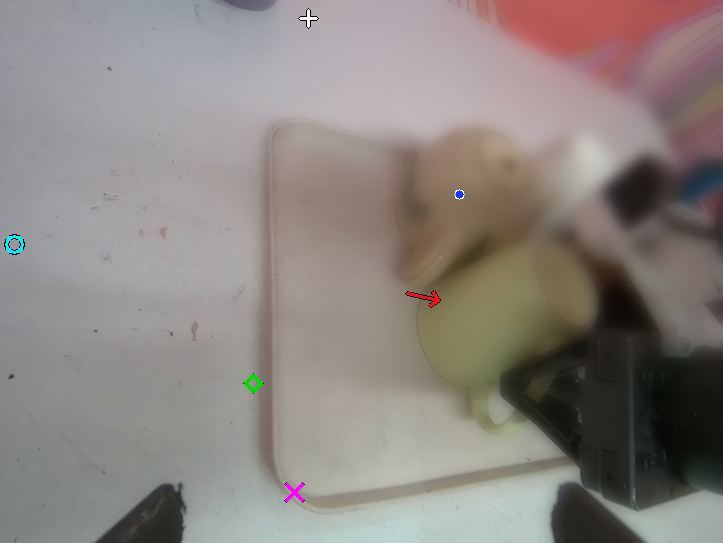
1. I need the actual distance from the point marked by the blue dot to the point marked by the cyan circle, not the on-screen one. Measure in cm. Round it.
About 27 cm.
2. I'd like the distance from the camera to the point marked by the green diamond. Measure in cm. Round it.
About 24 cm.
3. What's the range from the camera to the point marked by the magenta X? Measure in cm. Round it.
About 22 cm.
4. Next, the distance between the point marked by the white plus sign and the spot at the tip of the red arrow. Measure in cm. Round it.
About 30 cm.
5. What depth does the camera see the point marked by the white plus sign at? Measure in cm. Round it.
About 40 cm.
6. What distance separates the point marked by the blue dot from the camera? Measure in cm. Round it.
About 28 cm.
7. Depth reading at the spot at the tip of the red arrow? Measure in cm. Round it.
About 29 cm.
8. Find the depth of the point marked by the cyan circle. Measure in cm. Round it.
About 22 cm.
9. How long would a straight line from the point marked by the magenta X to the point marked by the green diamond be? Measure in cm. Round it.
About 6 cm.
